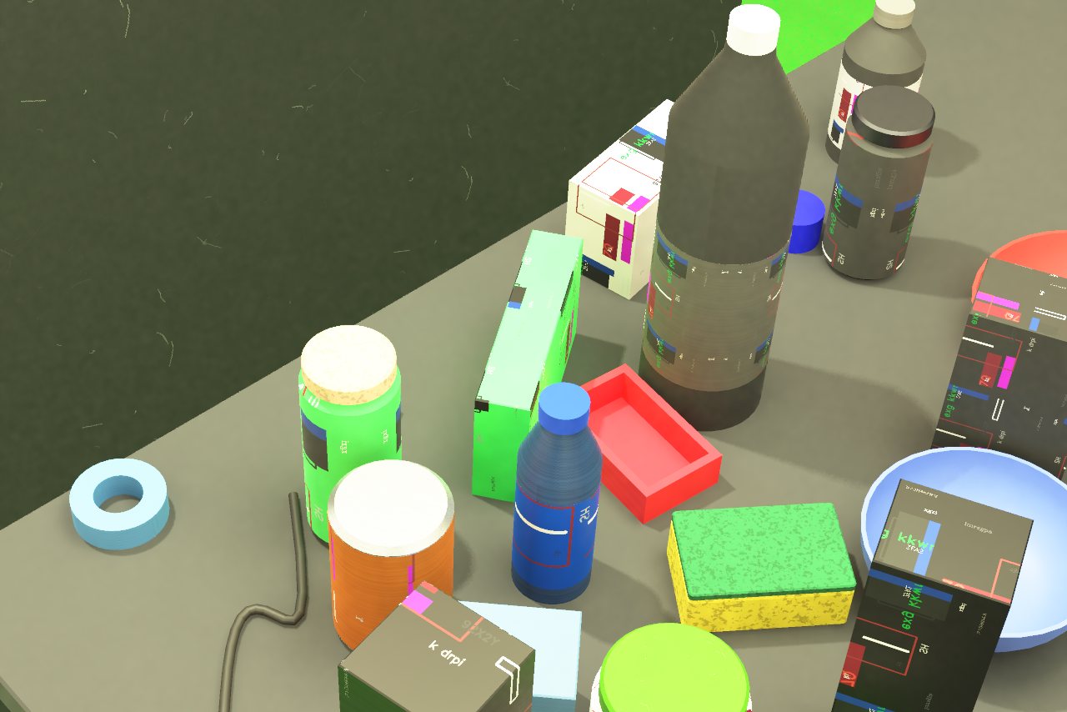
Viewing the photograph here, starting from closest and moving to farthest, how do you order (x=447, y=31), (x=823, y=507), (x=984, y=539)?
1. (x=984, y=539)
2. (x=823, y=507)
3. (x=447, y=31)

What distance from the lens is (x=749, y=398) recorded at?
4.215ft

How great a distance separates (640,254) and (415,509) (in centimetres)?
35.0

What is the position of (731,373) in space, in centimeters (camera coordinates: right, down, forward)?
(13.3, 1.2, 125.3)

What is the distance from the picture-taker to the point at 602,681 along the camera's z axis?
39.97 inches

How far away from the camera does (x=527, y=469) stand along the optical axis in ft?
3.63

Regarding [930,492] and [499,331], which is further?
[499,331]

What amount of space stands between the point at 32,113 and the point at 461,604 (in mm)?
689

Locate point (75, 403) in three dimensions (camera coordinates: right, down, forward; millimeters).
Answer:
(-407, 43, 1659)

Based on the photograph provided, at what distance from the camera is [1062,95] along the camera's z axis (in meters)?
1.58

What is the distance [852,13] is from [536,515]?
2.21 m

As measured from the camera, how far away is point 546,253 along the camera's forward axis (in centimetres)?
127.6

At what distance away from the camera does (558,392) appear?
3.575 ft

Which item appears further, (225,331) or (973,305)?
(225,331)

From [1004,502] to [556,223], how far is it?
411mm

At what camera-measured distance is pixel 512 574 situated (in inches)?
46.86

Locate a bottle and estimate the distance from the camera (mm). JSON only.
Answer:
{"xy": [557, 498], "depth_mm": 1107}

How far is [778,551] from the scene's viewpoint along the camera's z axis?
1.17 metres
